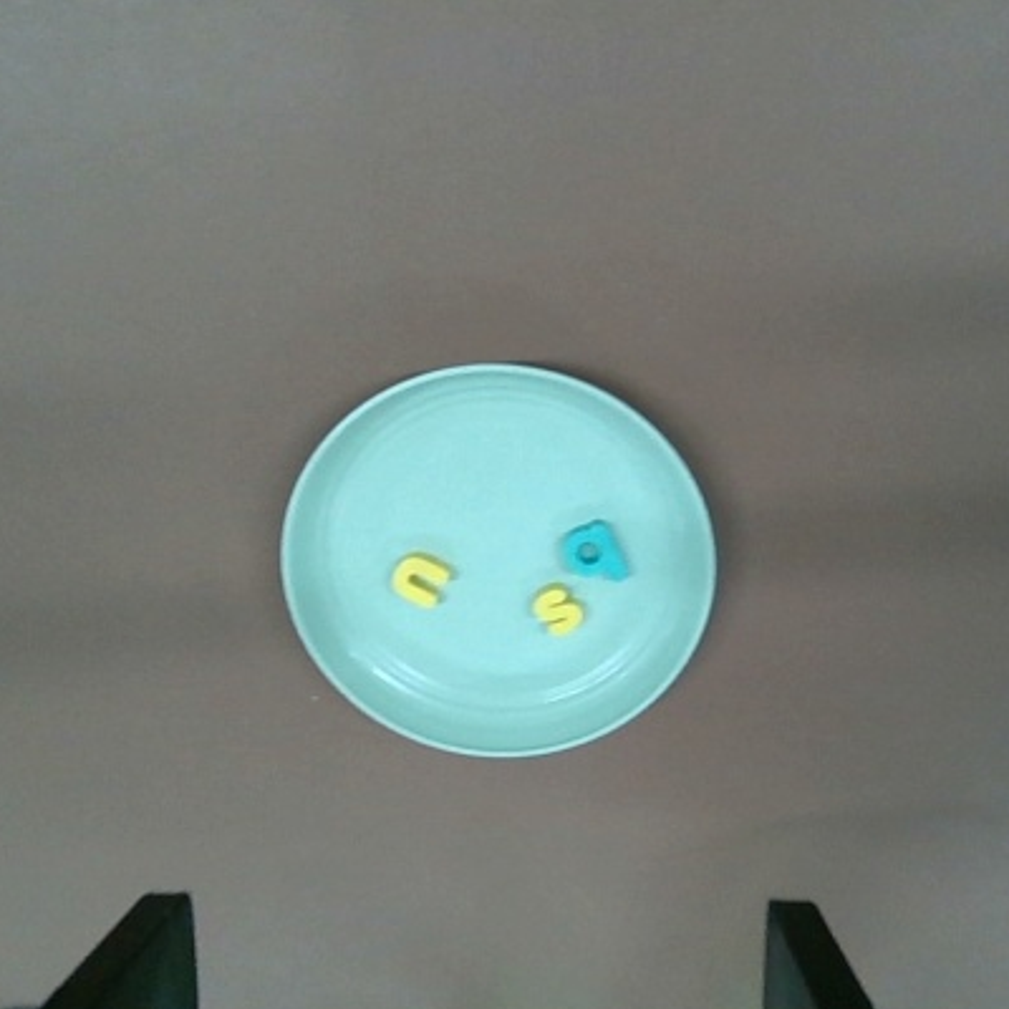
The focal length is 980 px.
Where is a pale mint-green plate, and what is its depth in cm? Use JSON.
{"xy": [465, 467], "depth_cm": 45.1}
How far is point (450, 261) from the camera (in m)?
0.416
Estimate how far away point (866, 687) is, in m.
0.499
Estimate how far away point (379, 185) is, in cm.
40.4
